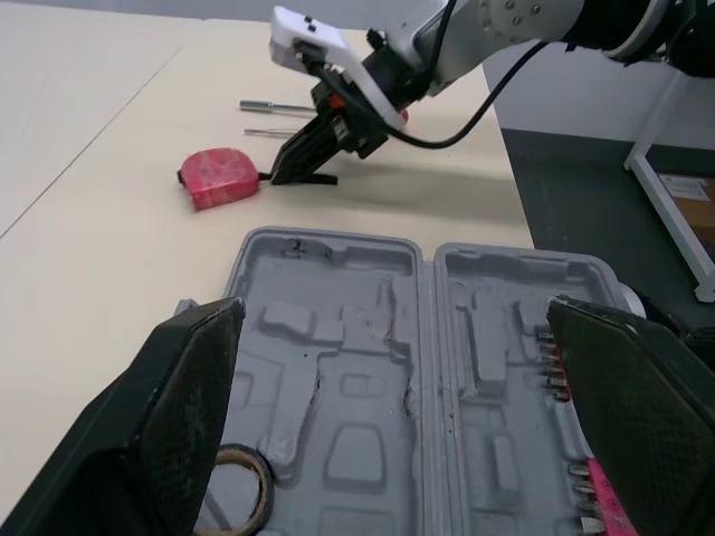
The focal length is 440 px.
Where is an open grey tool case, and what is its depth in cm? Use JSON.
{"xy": [425, 336], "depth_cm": 24.8}
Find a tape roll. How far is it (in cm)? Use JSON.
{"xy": [236, 484], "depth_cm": 19.9}
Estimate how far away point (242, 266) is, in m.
0.280
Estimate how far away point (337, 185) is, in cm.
37.5
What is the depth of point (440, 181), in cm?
38.9
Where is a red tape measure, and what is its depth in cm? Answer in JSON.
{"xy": [220, 180], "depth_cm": 33.6}
